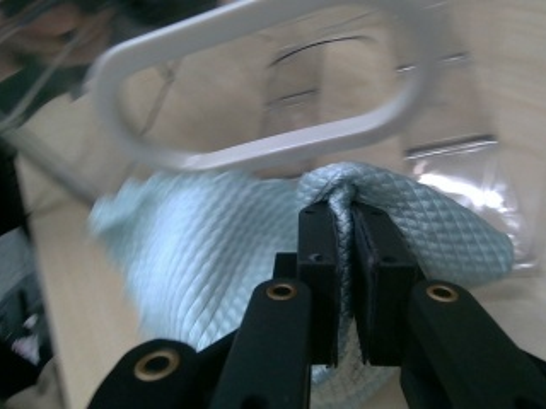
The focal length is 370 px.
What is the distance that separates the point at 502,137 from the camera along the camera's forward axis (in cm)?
18.9

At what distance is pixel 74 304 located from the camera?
0.787 feet

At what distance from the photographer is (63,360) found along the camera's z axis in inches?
8.49

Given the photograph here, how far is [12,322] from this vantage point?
4.068 ft

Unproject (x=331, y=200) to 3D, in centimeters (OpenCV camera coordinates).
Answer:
(1.7, -0.1, 10.2)

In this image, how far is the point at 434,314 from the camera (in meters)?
0.060

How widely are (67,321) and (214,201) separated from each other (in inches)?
6.89

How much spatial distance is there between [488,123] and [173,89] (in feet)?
0.923

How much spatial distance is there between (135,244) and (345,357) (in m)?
0.079

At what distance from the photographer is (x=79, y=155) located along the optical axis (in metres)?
0.355

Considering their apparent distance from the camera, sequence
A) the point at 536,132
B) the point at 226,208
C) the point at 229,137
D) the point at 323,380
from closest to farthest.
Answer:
the point at 323,380, the point at 226,208, the point at 536,132, the point at 229,137

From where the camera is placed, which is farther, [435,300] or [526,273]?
[526,273]

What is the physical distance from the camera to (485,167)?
0.182 meters

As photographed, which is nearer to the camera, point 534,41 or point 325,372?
point 325,372

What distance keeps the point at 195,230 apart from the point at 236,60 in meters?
0.287

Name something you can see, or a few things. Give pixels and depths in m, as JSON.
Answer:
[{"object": "pale blue quilted cloth", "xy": [224, 247], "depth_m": 0.105}]

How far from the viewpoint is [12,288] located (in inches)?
53.52

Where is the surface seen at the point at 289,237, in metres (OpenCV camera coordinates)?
(0.005, 0.010, 0.109)
